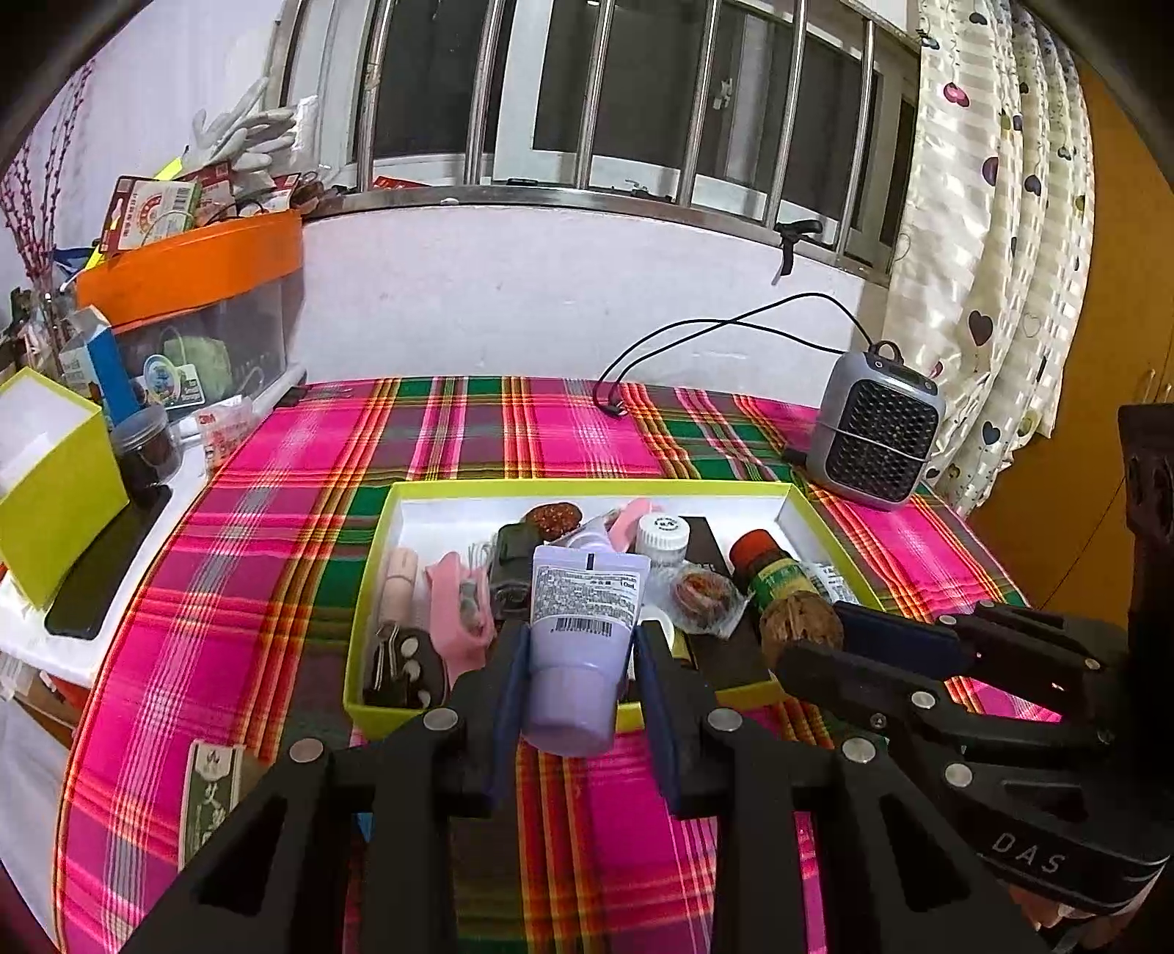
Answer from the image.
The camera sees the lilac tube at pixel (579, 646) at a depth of 10.8 centimetres.
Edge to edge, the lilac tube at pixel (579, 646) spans 2.6 centimetres.
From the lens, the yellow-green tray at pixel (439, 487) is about 26.5 centimetres away.
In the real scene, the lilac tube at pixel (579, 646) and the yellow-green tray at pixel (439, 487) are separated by 18.6 centimetres, point to point.
